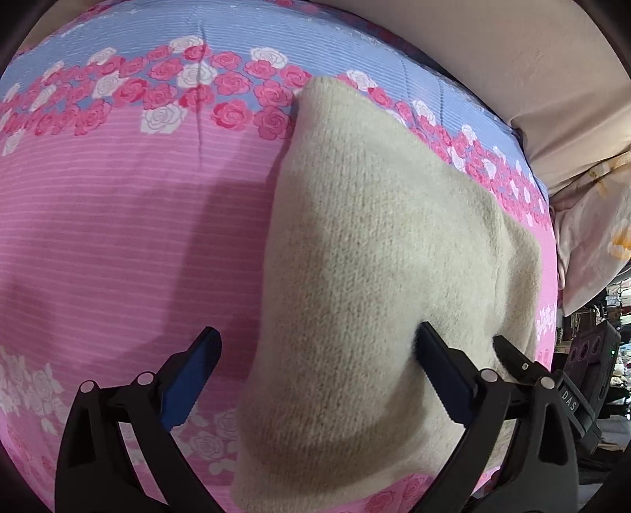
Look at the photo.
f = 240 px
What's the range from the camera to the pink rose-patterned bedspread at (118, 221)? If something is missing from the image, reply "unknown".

Somewhere near 0.107 m.

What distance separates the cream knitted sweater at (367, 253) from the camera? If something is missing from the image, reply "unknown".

About 0.098 m.

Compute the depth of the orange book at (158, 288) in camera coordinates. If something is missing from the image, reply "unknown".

unknown

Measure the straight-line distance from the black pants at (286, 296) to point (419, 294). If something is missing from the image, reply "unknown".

unknown

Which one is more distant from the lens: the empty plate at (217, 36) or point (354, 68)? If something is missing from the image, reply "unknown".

unknown

